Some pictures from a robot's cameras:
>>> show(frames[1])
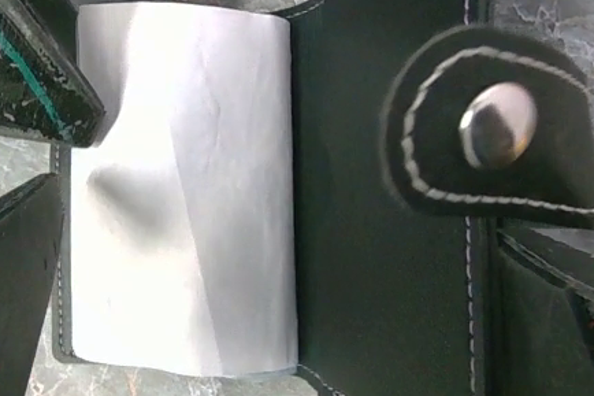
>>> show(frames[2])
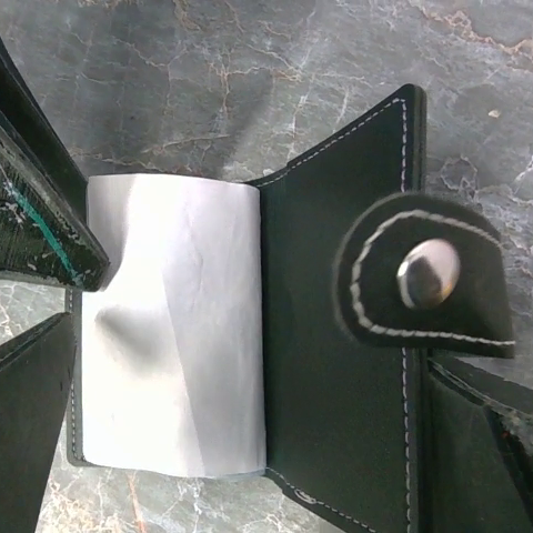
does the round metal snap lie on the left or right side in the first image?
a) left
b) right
b
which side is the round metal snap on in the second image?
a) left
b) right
b
